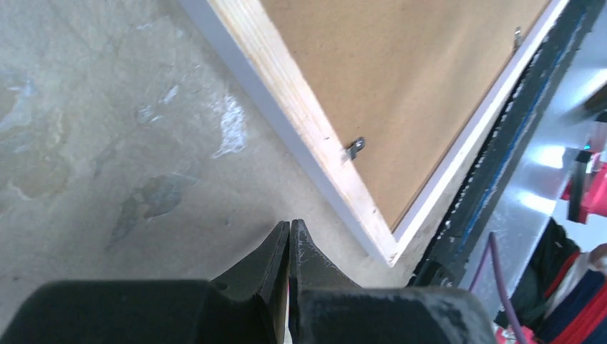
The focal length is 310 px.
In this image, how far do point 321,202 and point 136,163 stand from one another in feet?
0.326

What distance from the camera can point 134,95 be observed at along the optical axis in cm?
9.7

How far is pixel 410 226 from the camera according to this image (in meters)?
0.218

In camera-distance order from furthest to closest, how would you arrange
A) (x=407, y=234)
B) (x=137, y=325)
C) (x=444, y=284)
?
(x=444, y=284)
(x=407, y=234)
(x=137, y=325)

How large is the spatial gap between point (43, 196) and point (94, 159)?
17 millimetres

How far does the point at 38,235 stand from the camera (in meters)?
0.092

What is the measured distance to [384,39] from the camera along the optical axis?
0.522 ft

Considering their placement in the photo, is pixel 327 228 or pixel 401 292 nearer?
pixel 401 292

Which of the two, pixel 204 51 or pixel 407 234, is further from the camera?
pixel 407 234

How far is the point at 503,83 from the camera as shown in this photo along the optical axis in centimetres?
25.8

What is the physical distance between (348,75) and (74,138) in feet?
0.376

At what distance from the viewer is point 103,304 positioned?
3.1cm

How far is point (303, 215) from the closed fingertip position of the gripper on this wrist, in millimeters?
22

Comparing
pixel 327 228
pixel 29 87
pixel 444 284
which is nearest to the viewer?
pixel 29 87

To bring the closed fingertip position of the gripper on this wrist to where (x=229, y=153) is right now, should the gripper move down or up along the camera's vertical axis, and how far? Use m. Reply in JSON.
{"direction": "up", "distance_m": 0.034}

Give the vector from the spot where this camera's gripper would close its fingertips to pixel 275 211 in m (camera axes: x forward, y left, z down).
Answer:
(0.006, 0.008, -0.007)

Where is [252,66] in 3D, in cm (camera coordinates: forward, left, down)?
(10.1, 1.8, -3.6)

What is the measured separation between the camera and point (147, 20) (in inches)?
3.67

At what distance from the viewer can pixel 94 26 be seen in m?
0.086

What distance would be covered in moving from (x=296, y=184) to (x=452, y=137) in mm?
148

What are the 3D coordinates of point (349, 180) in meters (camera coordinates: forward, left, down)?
(0.154, -0.021, 0.003)

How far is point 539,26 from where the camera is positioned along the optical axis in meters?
0.277

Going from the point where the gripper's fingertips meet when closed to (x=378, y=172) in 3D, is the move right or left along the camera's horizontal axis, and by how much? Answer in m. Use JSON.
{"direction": "right", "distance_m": 0.051}

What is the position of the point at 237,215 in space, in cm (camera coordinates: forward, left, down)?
(13.9, 3.2, 1.8)

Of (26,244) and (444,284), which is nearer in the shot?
(26,244)

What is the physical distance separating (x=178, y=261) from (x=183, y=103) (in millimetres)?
64

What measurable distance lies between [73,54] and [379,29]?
13.0 centimetres
